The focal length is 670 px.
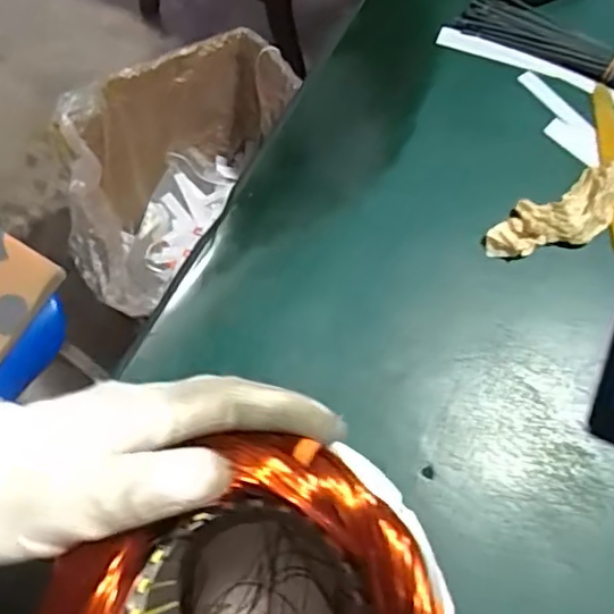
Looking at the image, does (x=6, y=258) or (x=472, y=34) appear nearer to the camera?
(x=472, y=34)

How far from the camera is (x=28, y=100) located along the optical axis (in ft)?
5.398

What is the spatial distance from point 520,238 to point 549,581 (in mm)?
237

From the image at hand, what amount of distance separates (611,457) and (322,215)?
26.9cm

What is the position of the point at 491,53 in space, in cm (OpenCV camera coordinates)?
(16.6, -22.7, 58.9)

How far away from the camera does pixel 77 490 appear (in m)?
0.236

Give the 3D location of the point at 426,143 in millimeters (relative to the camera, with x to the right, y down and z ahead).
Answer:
(98, -135, 546)

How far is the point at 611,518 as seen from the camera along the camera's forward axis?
1.456ft

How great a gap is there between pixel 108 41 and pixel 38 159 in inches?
14.14

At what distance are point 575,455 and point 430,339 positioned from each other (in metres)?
0.122

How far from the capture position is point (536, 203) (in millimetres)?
517

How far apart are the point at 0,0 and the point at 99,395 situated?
1.742 m

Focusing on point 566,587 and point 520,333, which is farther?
point 520,333

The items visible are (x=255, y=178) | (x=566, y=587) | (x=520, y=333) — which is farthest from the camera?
(x=255, y=178)

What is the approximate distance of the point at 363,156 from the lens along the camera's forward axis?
54.9 cm

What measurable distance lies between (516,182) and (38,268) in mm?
601

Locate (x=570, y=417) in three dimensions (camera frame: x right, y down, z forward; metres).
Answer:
(0.180, 0.075, 0.467)

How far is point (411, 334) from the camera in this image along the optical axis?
494mm

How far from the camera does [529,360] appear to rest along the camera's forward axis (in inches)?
18.93

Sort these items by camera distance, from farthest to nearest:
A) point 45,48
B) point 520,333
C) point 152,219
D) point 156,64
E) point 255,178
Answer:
point 45,48
point 152,219
point 156,64
point 255,178
point 520,333

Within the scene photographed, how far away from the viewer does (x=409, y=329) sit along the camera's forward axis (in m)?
0.496

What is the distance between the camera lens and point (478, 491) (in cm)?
45.5

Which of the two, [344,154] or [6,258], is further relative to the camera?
[6,258]
